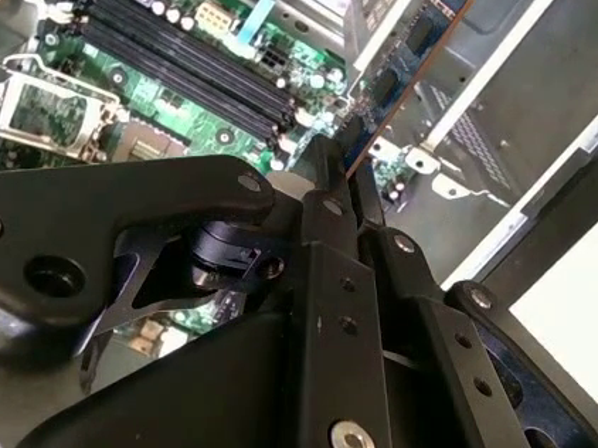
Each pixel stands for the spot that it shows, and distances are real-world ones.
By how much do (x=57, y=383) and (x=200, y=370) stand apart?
0.02 m

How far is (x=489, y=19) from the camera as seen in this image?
32.9cm

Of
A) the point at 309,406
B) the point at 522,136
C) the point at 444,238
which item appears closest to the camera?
the point at 309,406

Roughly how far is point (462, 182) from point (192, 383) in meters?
0.17

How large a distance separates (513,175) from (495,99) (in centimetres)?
8.4

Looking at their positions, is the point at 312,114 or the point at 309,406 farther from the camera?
the point at 312,114

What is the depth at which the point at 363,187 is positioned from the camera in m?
0.14

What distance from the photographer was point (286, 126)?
346mm

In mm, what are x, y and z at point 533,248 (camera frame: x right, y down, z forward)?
(90, 9, 212)

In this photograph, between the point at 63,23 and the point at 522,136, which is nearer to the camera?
the point at 522,136

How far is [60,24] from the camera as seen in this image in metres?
0.32

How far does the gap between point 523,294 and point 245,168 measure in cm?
15.3

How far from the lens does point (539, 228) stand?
20.8cm

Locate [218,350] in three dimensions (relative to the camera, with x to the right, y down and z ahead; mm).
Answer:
(-11, 17, 77)

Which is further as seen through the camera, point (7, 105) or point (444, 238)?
point (7, 105)

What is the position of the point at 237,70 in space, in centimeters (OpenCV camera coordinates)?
(-3.7, -9.3, 33.4)

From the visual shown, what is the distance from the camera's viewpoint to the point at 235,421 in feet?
0.23

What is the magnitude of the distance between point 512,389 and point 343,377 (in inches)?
1.86

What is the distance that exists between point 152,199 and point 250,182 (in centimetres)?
2.6

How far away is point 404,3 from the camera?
7.62 inches

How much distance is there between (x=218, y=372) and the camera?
7.4 centimetres

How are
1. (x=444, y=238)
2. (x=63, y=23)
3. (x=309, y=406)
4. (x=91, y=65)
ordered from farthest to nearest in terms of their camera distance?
(x=91, y=65)
(x=63, y=23)
(x=444, y=238)
(x=309, y=406)

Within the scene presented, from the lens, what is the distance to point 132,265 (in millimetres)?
93
